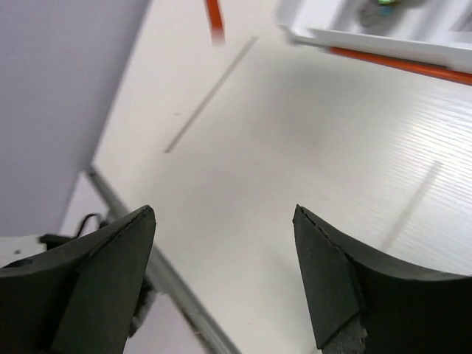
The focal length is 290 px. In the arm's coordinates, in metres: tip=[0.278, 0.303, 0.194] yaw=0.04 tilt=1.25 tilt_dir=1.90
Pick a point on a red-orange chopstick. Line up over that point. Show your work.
Red-orange chopstick: pixel (418, 68)
Going straight down, the gripper lands at: (349, 233)
Error right in the picture ≈ 0.079 m
Error up in the picture ≈ 0.143 m
Picture right, in the arm's axes = (cos(yaw), sin(yaw)) = (cos(0.04), sin(0.04)) = (0.999, 0.040)
Picture up, in the arm's axes = (-sin(yaw), cos(yaw)) = (-0.040, 0.999)
Move = error right × picture right + error up × picture up = 0.079 × (0.999, 0.040) + 0.143 × (-0.040, 0.999) = (0.073, 0.146) m
Target = tip + move = (0.278, 0.303) + (0.073, 0.146) = (0.351, 0.449) m
Length of the move = √(0.073² + 0.146²) = 0.163 m
Lined up already (within 0.02 m)? 0.163 ≥ 0.02, so no
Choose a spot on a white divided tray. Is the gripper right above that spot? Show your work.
White divided tray: pixel (430, 31)
Going straight down, the gripper lands at: (349, 233)
Error right in the picture ≈ 0.093 m
Error up in the picture ≈ 0.169 m
Picture right, in the arm's axes = (cos(yaw), sin(yaw)) = (cos(0.04), sin(0.04)) = (0.999, 0.040)
Picture up, in the arm's axes = (-sin(yaw), cos(yaw)) = (-0.040, 0.999)
Move = error right × picture right + error up × picture up = 0.093 × (0.999, 0.040) + 0.169 × (-0.040, 0.999) = (0.086, 0.173) m
Target = tip + move = (0.278, 0.303) + (0.086, 0.173) = (0.364, 0.476) m
Length of the move = √(0.086² + 0.173²) = 0.193 m
Lined up (within 0.02 m)? 0.193 ≥ 0.02, so no
